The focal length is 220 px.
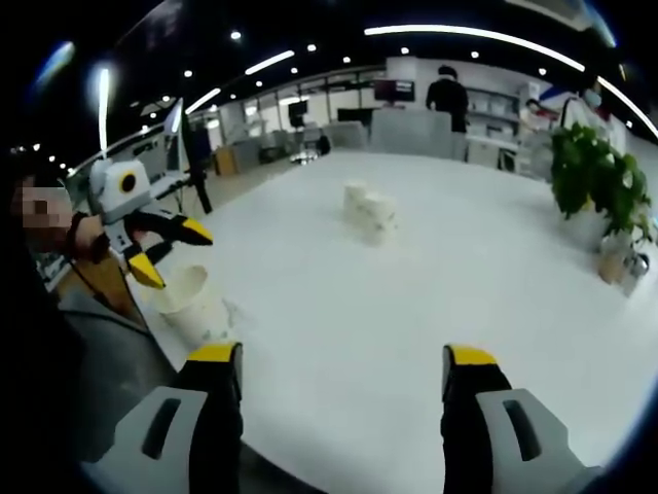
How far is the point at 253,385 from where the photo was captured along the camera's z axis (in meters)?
0.19

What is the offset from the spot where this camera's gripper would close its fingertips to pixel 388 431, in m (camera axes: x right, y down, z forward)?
(0.031, 0.104, 0.012)

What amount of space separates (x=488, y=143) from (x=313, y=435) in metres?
2.94

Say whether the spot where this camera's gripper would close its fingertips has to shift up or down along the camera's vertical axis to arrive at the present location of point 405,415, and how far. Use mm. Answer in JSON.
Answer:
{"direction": "down", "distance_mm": 94}

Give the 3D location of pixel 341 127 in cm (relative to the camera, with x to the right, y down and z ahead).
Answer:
(2.4, -123.8, 194.4)

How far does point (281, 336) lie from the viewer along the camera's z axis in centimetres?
24.1

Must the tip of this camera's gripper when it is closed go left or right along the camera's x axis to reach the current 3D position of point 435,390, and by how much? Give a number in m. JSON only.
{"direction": "right", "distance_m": 0.082}

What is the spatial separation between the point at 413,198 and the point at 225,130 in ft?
19.64

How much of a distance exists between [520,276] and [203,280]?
1.470 ft

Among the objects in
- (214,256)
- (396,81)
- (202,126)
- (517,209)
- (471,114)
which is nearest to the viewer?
(214,256)

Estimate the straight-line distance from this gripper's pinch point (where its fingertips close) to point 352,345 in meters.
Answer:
0.11

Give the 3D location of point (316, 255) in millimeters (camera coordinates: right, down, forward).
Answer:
(-39, 8, 371)

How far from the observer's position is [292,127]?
4.20 m

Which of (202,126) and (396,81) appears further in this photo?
(202,126)

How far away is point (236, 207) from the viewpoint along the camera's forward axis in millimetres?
628

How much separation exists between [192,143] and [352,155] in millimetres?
801

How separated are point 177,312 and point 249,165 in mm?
5225

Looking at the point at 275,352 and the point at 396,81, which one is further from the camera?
the point at 396,81

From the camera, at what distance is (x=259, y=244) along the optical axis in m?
0.42

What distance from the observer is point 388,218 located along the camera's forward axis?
1.145 feet

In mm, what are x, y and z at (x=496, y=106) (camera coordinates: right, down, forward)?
(3180, -2932, 2835)

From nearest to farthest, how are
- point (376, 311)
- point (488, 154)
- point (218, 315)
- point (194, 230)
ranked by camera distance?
1. point (218, 315)
2. point (194, 230)
3. point (376, 311)
4. point (488, 154)

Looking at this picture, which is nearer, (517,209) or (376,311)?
(376,311)

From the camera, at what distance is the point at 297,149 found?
4.86 m

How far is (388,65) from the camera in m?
3.55

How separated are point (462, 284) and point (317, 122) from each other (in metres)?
5.55

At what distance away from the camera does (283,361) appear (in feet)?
0.69
